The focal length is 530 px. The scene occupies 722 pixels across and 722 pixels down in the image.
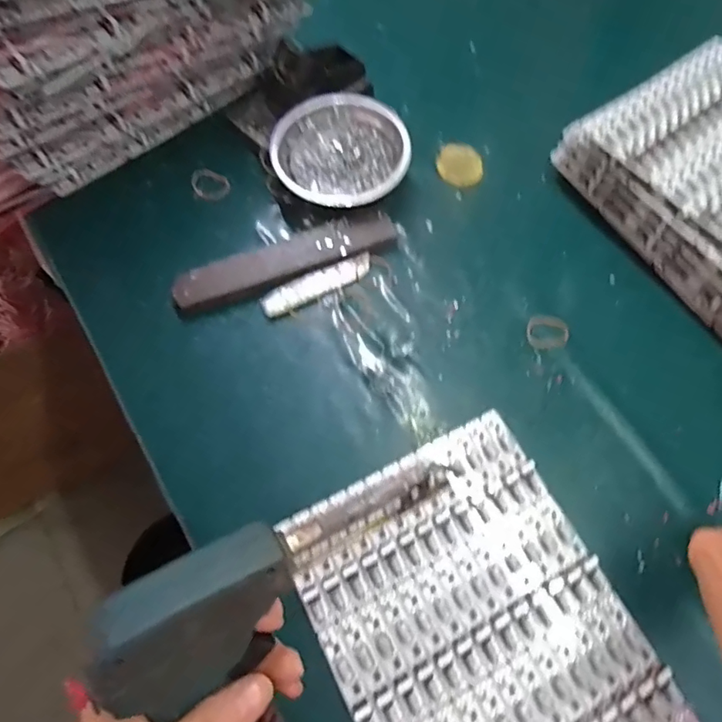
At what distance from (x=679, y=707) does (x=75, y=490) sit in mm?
1119

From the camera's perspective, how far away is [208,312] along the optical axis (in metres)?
0.46

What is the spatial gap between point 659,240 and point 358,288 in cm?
26.9

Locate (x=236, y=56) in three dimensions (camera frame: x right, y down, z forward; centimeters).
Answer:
(-12.3, -30.3, 51.9)

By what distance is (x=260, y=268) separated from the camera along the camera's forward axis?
46.2 cm

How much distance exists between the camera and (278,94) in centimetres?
52.7

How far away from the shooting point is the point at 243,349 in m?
0.45

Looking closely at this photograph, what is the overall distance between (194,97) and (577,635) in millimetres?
569

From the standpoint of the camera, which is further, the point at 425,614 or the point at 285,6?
the point at 285,6

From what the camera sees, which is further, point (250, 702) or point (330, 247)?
point (330, 247)

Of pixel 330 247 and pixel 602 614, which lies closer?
pixel 602 614

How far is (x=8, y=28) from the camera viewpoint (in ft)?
1.24

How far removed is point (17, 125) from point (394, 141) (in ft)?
1.04

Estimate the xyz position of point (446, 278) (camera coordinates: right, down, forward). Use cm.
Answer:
(7.8, -7.6, 47.9)

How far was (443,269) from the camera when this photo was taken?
483 mm

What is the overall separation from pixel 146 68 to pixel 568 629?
0.55m

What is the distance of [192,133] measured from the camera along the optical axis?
539 millimetres

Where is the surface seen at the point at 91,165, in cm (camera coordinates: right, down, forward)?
(-25.5, -18.6, 50.2)

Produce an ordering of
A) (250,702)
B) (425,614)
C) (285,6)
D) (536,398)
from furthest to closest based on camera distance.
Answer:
(285,6) → (536,398) → (425,614) → (250,702)

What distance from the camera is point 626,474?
410 millimetres

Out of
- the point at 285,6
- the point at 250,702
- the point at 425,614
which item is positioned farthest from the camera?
the point at 285,6

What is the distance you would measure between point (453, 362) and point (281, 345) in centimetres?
14.5

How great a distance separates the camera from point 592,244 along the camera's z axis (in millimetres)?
487
